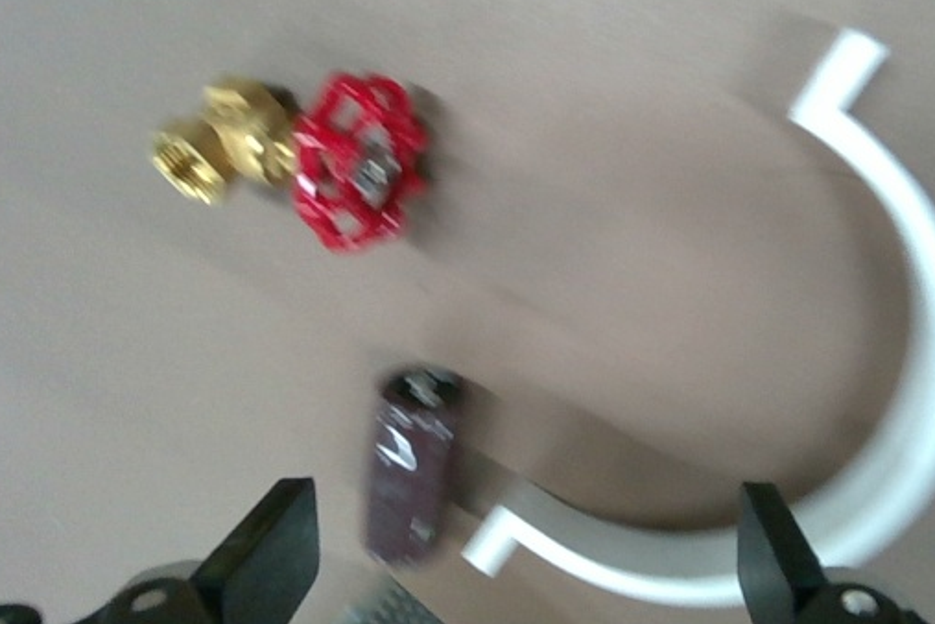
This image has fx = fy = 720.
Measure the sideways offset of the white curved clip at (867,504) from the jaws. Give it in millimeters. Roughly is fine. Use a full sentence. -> The off-center distance of the white curved clip at (867,504) from the gripper centerline is 96 mm to the right.
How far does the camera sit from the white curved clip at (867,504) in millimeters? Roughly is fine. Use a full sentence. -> The white curved clip at (867,504) sits 206 mm from the camera.
